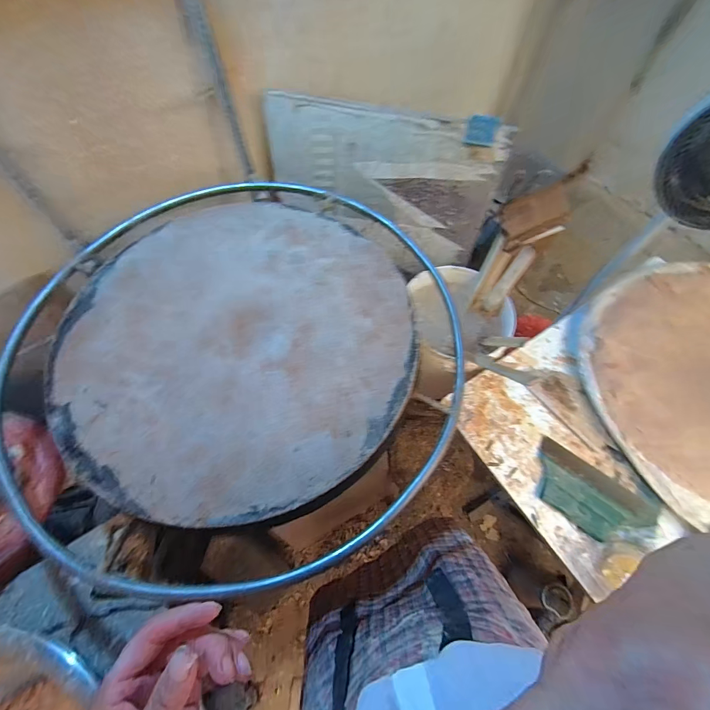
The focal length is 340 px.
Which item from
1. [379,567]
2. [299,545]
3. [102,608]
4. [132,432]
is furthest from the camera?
[299,545]

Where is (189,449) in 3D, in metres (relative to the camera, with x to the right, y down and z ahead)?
(-0.253, 0.145, 0.521)

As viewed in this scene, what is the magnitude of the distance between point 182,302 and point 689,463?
1.03 m

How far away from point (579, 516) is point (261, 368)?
25.74 inches

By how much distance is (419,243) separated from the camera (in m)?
1.03

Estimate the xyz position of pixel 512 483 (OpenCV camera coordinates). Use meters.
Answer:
(0.318, 0.259, 0.686)

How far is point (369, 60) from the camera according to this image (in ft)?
3.08

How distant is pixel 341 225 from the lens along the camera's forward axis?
737mm

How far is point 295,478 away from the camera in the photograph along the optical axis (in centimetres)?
50.9

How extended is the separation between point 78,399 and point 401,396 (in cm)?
53.0

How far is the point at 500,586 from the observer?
0.54m

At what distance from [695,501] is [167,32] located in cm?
134.1

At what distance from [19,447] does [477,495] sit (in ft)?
4.32

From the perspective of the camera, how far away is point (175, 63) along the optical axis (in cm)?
69.4

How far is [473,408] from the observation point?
0.75m

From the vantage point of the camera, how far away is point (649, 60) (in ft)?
5.43

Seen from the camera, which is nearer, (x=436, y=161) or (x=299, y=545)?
(x=436, y=161)

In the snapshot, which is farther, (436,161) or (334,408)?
(436,161)

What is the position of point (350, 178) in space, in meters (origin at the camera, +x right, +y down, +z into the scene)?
(-0.014, -0.481, 0.925)

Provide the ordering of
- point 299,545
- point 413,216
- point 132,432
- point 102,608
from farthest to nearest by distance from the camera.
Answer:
point 299,545 → point 413,216 → point 102,608 → point 132,432

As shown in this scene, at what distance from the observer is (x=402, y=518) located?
49.07 inches

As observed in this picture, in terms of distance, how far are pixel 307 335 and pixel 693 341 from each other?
86.2 cm

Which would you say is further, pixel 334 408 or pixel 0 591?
pixel 0 591
